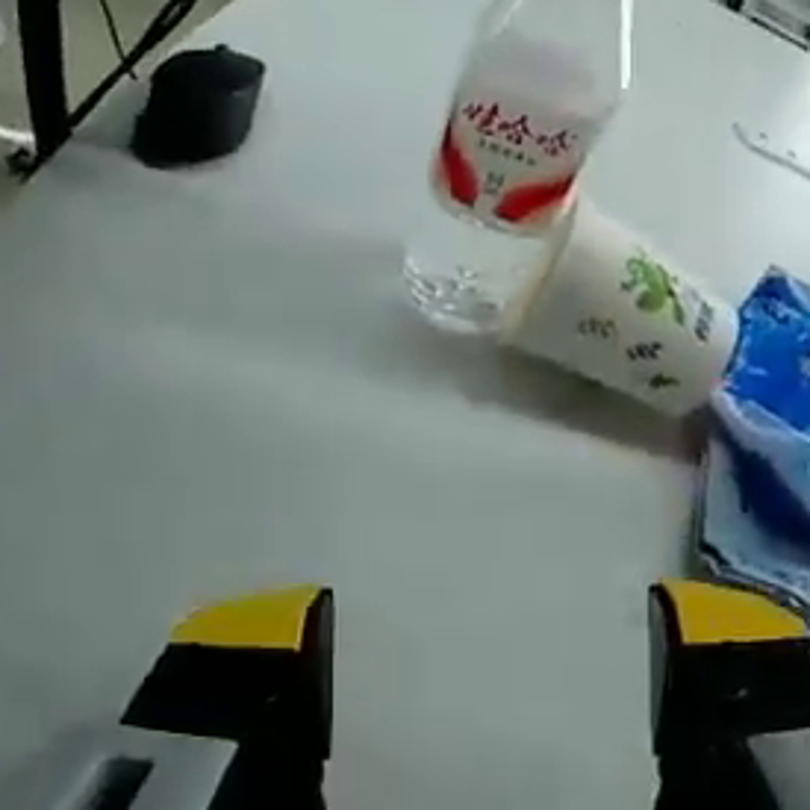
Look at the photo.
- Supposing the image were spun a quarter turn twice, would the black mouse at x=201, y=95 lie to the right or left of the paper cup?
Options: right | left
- right
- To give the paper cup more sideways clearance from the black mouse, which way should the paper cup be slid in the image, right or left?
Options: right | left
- right
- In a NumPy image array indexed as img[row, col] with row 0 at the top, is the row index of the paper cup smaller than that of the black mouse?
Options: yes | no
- no
